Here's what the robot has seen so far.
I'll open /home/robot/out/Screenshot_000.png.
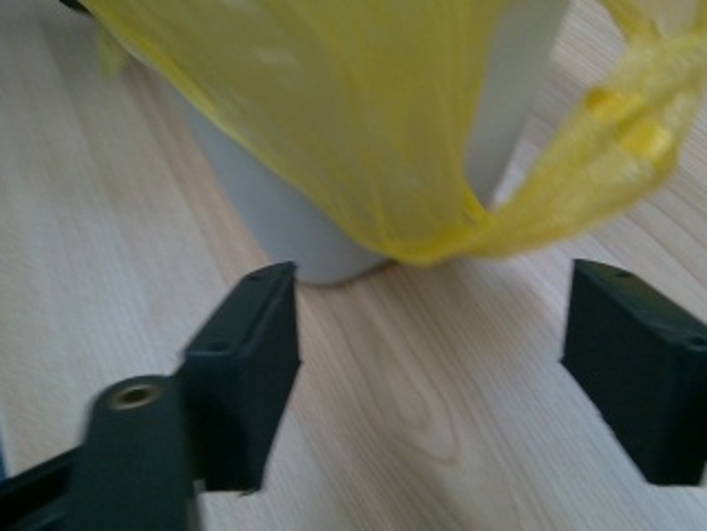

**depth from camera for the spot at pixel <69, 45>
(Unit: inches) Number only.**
10.3

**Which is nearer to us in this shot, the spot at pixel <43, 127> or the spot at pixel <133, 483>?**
spot at pixel <133, 483>

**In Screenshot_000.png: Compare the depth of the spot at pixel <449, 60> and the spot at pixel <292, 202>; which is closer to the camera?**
spot at pixel <449, 60>

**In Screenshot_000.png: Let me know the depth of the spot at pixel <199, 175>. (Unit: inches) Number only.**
8.4

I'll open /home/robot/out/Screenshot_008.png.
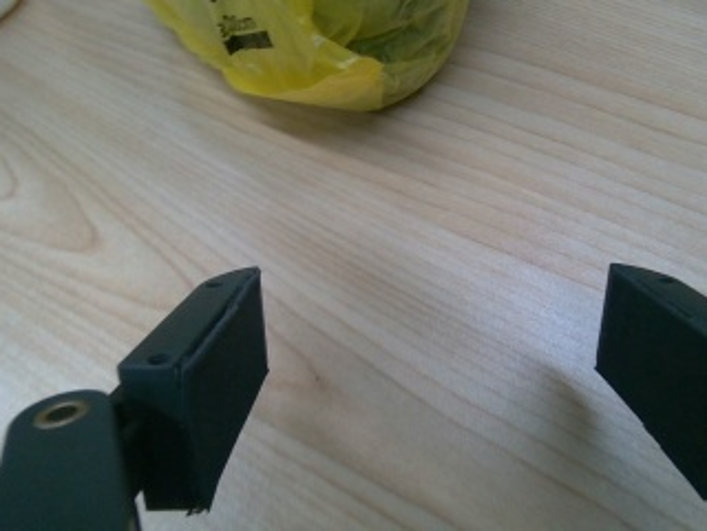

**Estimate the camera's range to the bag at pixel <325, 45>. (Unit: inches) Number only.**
4.7

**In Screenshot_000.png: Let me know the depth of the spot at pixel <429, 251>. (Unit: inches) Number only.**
5.2

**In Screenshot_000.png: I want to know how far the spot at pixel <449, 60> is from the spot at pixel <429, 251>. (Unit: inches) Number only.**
2.3

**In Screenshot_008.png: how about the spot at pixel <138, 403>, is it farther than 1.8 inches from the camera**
Yes

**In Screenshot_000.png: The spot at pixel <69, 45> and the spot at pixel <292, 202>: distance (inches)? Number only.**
8.0

